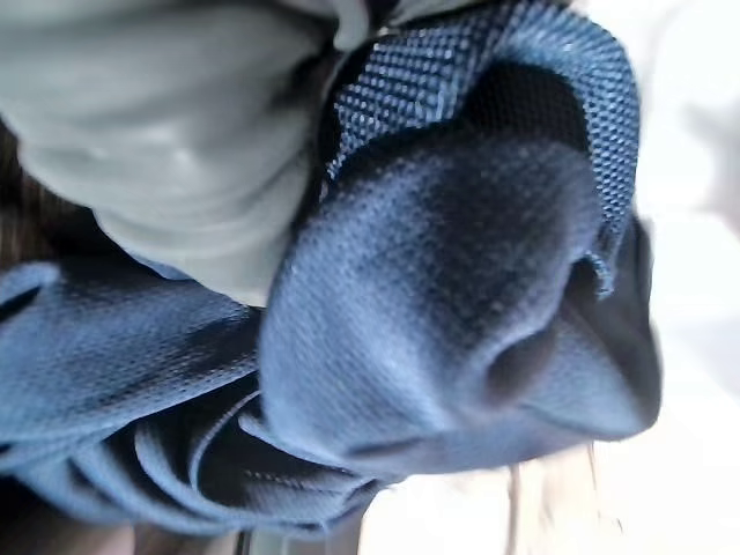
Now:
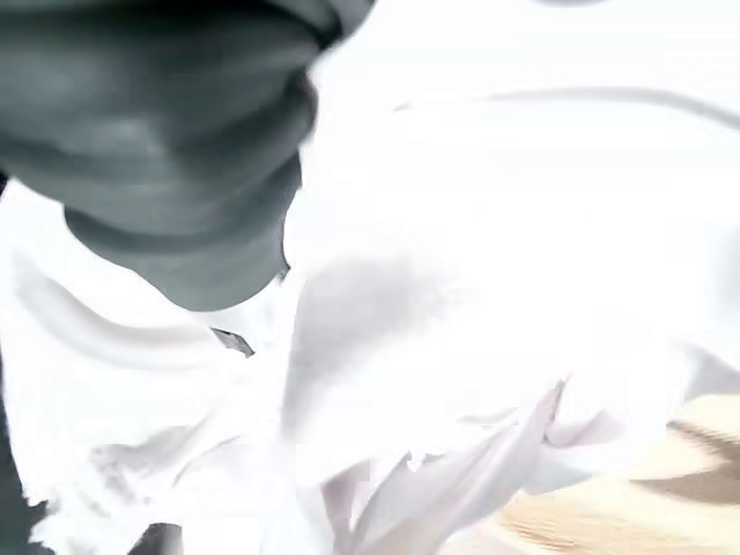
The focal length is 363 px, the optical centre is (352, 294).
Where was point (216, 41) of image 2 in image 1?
on the gripper
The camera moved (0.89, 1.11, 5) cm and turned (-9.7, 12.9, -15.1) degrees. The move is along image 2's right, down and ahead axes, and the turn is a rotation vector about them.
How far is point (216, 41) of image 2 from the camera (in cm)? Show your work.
Match in image 1: it moves with the camera, so can't triangulate
Estimated depth ≈ 5.0 cm
